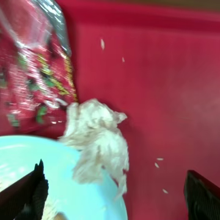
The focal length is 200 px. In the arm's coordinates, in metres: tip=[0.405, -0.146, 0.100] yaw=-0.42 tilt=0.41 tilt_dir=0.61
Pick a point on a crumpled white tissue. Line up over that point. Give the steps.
Crumpled white tissue: pixel (97, 143)
Going straight down, the gripper lands at: (96, 144)
Gap right in the image ≈ 0.001 m
Gap up in the image ≈ 0.000 m
Image right, in the arm's axes = (cos(yaw), sin(yaw)) = (cos(-0.42), sin(-0.42)) = (0.913, -0.408)
Image up, in the arm's axes = (-sin(yaw), cos(yaw)) = (0.408, 0.913)
Move = gap right · image right + gap up · image up = 0.001 · (0.913, -0.408) + 0.000 · (0.408, 0.913) = (0.001, 0.000) m
New position = tip + move = (0.405, -0.146) + (0.001, 0.000) = (0.406, -0.146) m
Length of the move = √(0.001² + 0.000²) = 0.001 m
Lined up to begin with (within 0.02 m)? 0.001 < 0.02, so yes
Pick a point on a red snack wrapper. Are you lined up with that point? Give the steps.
Red snack wrapper: pixel (27, 67)
Going straight down, the gripper lands at: (96, 144)
Gap right in the image ≈ -0.053 m
Gap up in the image ≈ 0.061 m
Image right, in the arm's axes = (cos(yaw), sin(yaw)) = (cos(-0.42), sin(-0.42)) = (0.913, -0.408)
Image up, in the arm's axes = (-sin(yaw), cos(yaw)) = (0.408, 0.913)
Move = gap right · image right + gap up · image up = -0.053 · (0.913, -0.408) + 0.061 · (0.408, 0.913) = (-0.024, 0.077) m
New position = tip + move = (0.405, -0.146) + (-0.024, 0.077) = (0.381, -0.069) m
Length of the move = √((-0.024)² + 0.077²) = 0.081 m
Lined up (within 0.02 m)? 0.081 ≥ 0.02, so no
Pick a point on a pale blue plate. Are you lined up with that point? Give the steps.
Pale blue plate: pixel (12, 154)
Going straight down, the gripper lands at: (96, 144)
Gap right in the image ≈ -0.069 m
Gap up in the image ≈ -0.012 m
Image right, in the arm's axes = (cos(yaw), sin(yaw)) = (cos(-0.42), sin(-0.42)) = (0.913, -0.408)
Image up, in the arm's axes = (-sin(yaw), cos(yaw)) = (0.408, 0.913)
Move = gap right · image right + gap up · image up = -0.069 · (0.913, -0.408) + (-0.012) · (0.408, 0.913) = (-0.068, 0.017) m
New position = tip + move = (0.405, -0.146) + (-0.068, 0.017) = (0.337, -0.129) m
Length of the move = √((-0.068)² + 0.017²) = 0.070 m
Lined up (within 0.02 m)? 0.070 ≥ 0.02, so no
